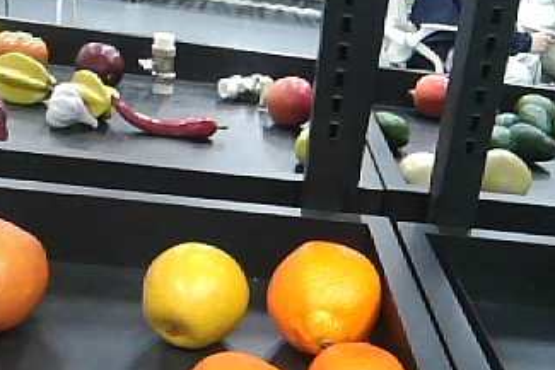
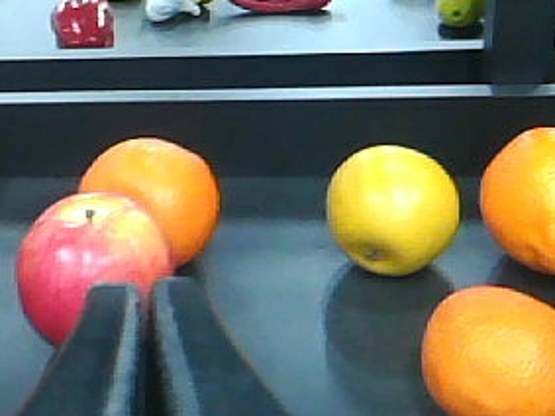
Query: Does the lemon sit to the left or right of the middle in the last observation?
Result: right
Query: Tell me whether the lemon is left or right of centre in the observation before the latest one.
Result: left
